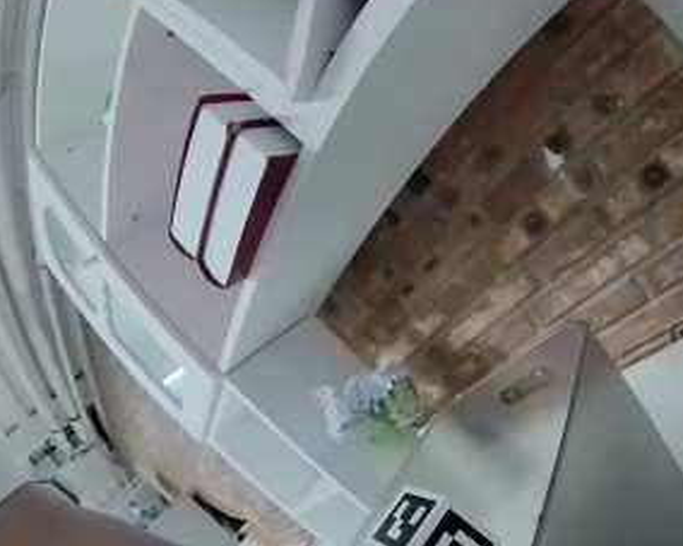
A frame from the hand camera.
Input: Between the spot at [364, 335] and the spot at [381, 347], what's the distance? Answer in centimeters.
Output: 4.6 cm
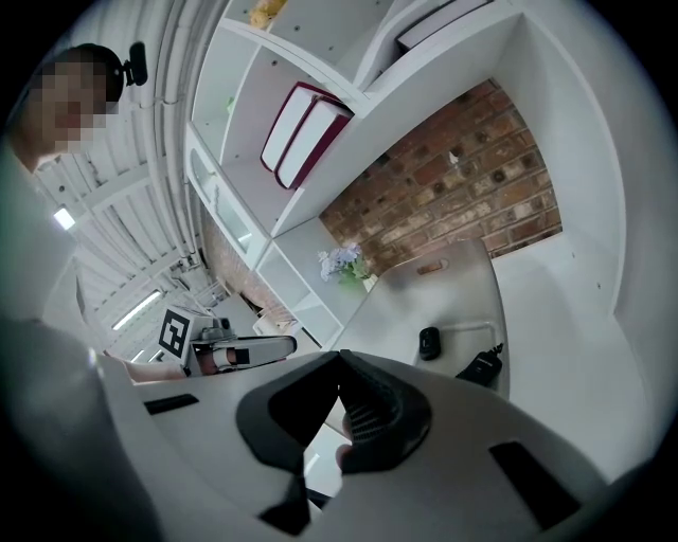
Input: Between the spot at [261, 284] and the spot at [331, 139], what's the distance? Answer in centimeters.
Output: 166.1 cm
